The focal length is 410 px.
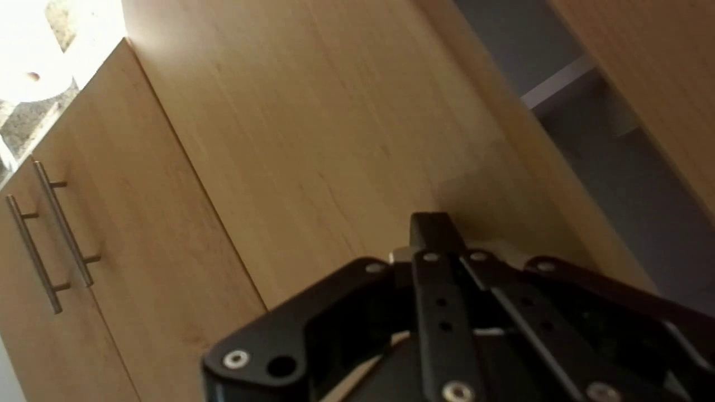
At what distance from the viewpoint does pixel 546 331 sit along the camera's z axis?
0.087 m

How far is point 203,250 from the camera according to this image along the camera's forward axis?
510mm

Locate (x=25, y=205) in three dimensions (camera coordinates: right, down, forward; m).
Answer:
(-0.530, 0.006, 0.651)

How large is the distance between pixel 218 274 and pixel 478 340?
18.23 inches

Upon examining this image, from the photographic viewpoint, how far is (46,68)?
0.880 m

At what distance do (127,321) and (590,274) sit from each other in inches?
24.86

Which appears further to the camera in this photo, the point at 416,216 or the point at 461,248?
the point at 416,216

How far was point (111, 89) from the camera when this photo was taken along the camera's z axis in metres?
0.551

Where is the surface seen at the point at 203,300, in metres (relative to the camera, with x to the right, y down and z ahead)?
(-0.200, 0.126, 0.523)

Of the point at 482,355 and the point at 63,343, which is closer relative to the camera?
the point at 482,355

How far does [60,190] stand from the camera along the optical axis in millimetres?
617

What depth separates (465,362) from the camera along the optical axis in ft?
0.248

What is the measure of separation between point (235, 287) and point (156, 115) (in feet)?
0.785

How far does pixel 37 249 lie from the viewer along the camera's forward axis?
25.46 inches

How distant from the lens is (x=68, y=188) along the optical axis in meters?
0.607

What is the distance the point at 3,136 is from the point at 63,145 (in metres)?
0.815

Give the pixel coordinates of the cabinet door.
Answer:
(334, 139)

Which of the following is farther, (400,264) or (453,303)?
(400,264)
